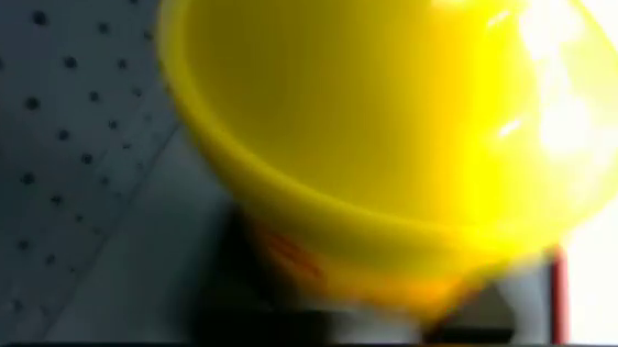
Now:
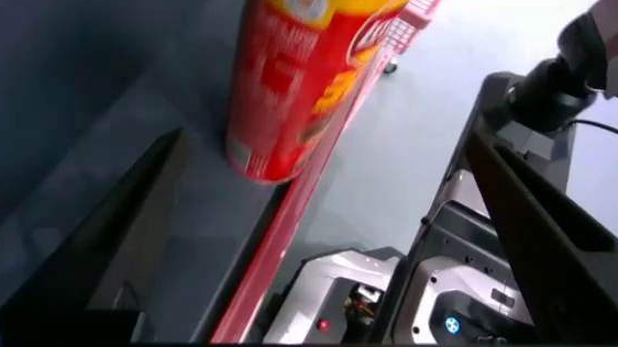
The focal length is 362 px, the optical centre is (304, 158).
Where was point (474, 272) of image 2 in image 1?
out of view
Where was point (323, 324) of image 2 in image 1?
out of view
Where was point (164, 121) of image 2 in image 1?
out of view
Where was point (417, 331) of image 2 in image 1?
out of view
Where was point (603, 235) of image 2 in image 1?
on the gripper
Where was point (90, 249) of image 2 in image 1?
on the gripper
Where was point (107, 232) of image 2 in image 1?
on the gripper
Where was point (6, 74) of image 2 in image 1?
out of view
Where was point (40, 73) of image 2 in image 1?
out of view
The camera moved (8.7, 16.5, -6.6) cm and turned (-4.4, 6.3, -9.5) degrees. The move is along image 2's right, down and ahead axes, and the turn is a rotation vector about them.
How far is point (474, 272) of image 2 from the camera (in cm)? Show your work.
In image 1: out of view, so can't triangulate
Estimated depth ≈ 41.6 cm
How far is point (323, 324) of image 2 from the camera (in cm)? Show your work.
In image 1: out of view, so can't triangulate
Estimated depth ≈ 91.5 cm
